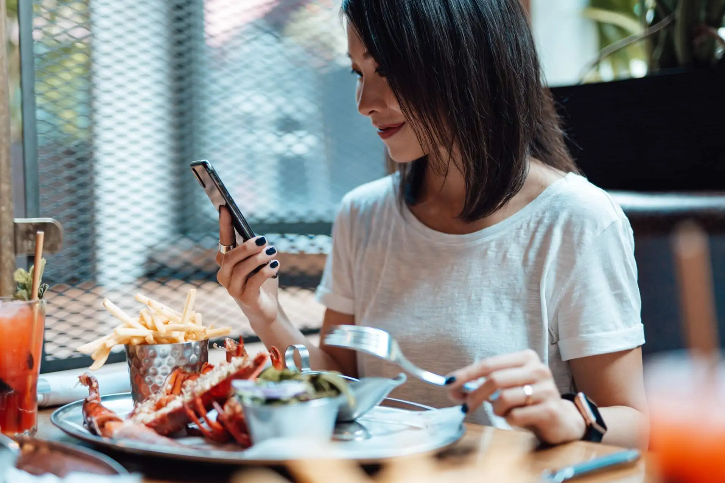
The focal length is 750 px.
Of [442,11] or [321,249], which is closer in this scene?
[442,11]

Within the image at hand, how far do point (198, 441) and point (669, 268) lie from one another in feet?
3.28

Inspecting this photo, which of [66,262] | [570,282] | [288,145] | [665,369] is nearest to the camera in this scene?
[665,369]

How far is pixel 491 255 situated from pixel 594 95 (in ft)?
2.19

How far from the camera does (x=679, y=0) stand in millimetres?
1708

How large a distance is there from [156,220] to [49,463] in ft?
3.18

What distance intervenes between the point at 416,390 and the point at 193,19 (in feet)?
3.02

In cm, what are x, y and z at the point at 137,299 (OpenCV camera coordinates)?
(-31, 8, 104)

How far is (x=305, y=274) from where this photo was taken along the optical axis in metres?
1.85

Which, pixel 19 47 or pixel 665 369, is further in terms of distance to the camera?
pixel 19 47

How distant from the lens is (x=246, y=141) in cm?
175

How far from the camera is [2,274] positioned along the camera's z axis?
1.28 m

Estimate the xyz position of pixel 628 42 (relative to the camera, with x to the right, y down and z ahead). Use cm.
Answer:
(64, -48, 182)

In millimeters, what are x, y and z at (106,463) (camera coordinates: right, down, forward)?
(-216, 188, 639)

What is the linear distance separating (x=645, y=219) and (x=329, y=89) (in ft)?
2.78

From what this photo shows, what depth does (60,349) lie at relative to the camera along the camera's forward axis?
4.79 ft

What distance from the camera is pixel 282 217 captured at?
1.82 metres

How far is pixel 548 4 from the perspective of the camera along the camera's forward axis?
2.28 m

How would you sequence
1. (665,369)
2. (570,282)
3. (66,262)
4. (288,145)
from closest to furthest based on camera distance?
(665,369), (570,282), (66,262), (288,145)

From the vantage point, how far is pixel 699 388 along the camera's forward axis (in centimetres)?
48

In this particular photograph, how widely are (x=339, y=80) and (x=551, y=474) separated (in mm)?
1400

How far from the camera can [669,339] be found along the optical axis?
4.60ft

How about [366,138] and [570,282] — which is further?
[366,138]
